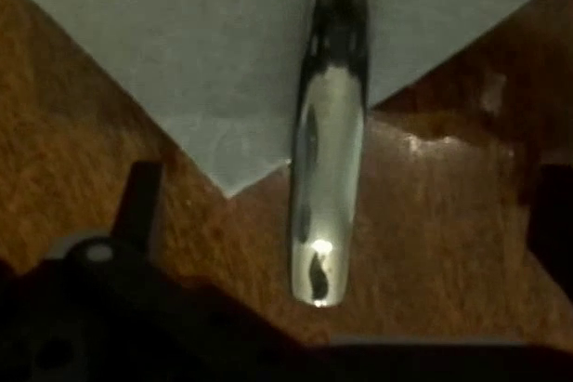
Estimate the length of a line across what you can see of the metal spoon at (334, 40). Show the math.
True size ≈ 1.3 cm
Opposite edges: (308, 37), (368, 44)
Size in pixels = √((368 - 308)² + (44 - 37)²) = 60 px
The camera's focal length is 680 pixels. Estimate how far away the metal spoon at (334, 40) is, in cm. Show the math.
Depth = focal length × true size / size in pixels = 680 × 1.3 / 60 = 14.7 cm
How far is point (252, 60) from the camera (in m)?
0.157
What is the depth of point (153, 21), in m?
0.156
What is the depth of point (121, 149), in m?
0.171
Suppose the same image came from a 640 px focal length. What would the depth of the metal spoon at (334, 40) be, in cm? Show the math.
Depth = focal length × true size / size in pixels = 640 × 1.3 / 60 = 13.9 cm
